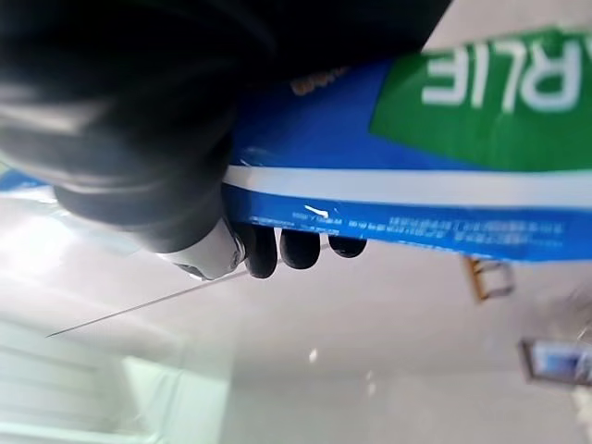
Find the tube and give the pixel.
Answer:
[416,166]

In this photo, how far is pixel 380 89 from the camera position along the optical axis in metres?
0.075

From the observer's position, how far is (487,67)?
0.218 feet

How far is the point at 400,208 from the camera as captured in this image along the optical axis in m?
0.076

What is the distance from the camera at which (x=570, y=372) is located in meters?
0.689

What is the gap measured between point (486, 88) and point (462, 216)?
0.029m

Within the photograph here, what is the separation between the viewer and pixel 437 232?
73mm

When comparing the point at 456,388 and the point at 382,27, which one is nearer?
the point at 382,27

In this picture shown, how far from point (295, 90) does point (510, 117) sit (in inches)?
2.08

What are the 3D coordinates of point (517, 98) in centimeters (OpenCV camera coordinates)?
(5.1, -3.0, 6.3)

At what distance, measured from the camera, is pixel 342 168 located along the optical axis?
0.081 m

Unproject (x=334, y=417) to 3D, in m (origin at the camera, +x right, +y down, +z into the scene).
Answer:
(0.236, 0.795, 1.283)

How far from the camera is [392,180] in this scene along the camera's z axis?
7.5 centimetres

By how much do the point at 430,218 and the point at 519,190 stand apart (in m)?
0.018

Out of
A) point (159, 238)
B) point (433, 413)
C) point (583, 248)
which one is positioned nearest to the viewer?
point (583, 248)

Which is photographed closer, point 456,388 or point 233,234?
point 233,234

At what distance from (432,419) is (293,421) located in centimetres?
59.6

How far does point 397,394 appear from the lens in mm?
1205
